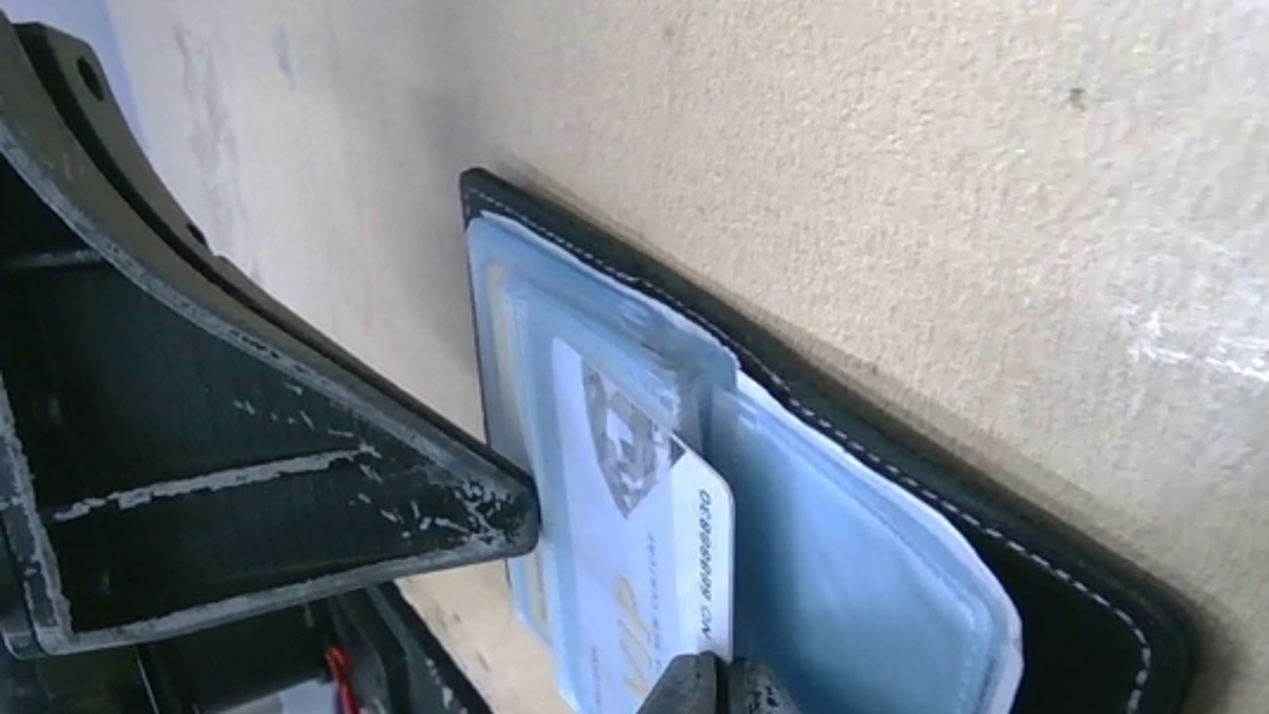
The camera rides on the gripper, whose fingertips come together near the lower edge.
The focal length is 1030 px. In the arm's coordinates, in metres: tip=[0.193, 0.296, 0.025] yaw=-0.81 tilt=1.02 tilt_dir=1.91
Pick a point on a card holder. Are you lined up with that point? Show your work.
Card holder: pixel (1108, 646)
Where the gripper would land if lowered straight down: (818, 651)
Error right in the picture ≈ 0.051 m
Error up in the picture ≈ 0.032 m
Picture right, in the arm's axes = (cos(yaw), sin(yaw)) = (cos(-0.81), sin(-0.81)) = (0.689, -0.724)
Picture up, in the arm's axes = (-sin(yaw), cos(yaw)) = (0.724, 0.689)
Move = error right * picture right + error up * picture up = 0.051 * (0.689, -0.724) + 0.032 * (0.724, 0.689) = (0.058, -0.015) m
Target = tip + move = (0.193, 0.296) + (0.058, -0.015) = (0.251, 0.281) m
Length of the move = sqrt(0.058^2 + (-0.015)^2) = 0.060 m
Lined up (within 0.02 m)? 0.060 >= 0.02, so no
